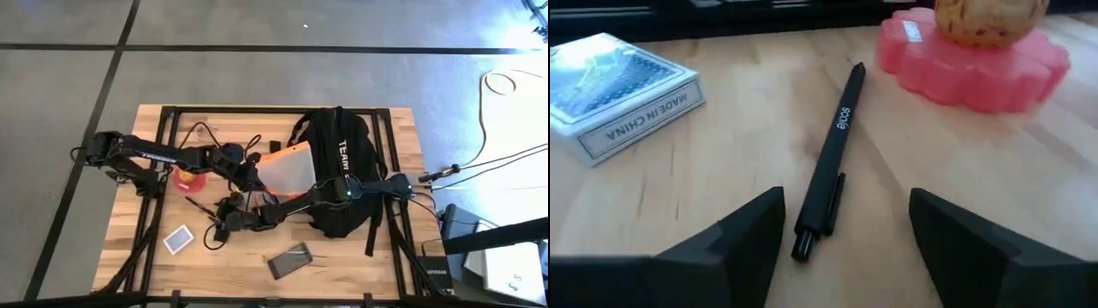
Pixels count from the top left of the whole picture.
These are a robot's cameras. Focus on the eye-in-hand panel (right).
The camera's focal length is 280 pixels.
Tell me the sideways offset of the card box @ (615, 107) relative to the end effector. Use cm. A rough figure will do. 10 cm to the left
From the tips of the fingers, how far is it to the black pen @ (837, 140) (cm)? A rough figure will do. 3 cm
